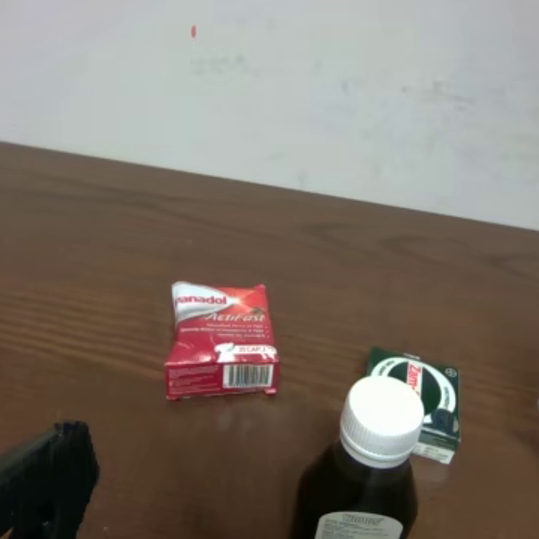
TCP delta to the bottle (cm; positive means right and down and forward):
[1.8, 8.5, 5.9]
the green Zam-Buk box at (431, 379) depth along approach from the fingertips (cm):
18.3
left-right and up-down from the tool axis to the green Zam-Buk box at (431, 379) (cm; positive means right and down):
[7.7, 13.1]
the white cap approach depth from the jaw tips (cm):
6.3
